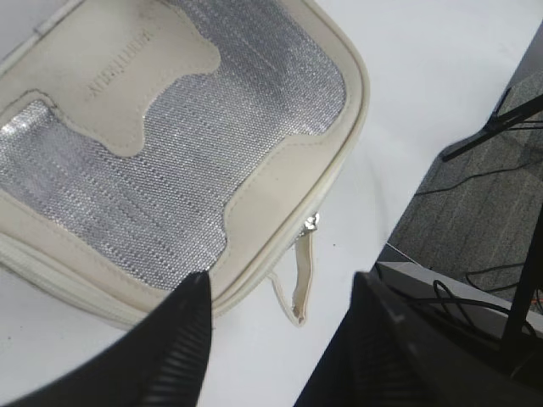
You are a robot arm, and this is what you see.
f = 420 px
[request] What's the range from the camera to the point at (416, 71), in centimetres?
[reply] 38.3 cm.
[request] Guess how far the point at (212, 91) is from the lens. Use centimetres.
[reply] 19.0 cm.
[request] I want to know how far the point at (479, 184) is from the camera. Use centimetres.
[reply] 115.4 cm.
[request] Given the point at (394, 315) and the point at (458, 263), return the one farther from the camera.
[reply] The point at (458, 263).
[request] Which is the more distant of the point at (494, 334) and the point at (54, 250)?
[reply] The point at (494, 334).
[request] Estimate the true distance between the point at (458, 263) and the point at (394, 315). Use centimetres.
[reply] 112.8 cm.
